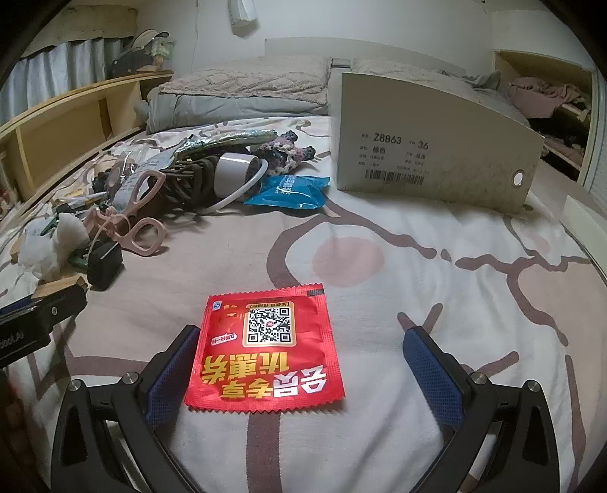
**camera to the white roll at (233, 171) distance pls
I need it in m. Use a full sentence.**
The depth at the white roll at (233, 171) is 0.178 metres.

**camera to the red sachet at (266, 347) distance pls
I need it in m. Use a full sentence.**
The depth at the red sachet at (266, 347) is 0.093 metres.

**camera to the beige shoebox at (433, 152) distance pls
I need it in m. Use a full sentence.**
The depth at the beige shoebox at (433, 152) is 0.183 metres.

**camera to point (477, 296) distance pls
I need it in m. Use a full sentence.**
The depth at point (477, 296) is 0.112 metres.

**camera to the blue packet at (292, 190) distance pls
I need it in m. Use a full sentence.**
The depth at the blue packet at (292, 190) is 0.182 metres.

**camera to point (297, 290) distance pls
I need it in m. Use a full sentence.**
The depth at point (297, 290) is 0.121 metres.

